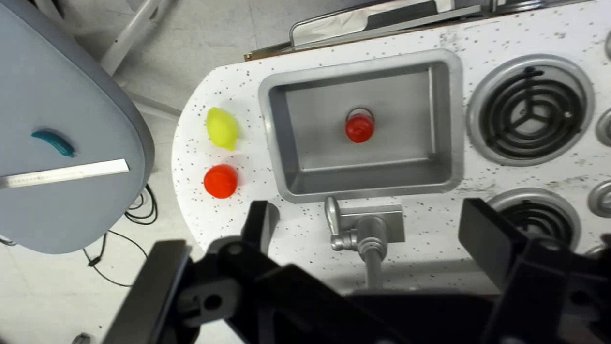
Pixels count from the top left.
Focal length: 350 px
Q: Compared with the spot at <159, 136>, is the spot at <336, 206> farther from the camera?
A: No.
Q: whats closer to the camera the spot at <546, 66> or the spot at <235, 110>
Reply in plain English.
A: Weighing the spot at <546, 66> against the spot at <235, 110> for camera distance, the nearer is the spot at <546, 66>.
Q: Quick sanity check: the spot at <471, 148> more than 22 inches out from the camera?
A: No.
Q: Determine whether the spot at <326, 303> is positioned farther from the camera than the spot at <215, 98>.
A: No.
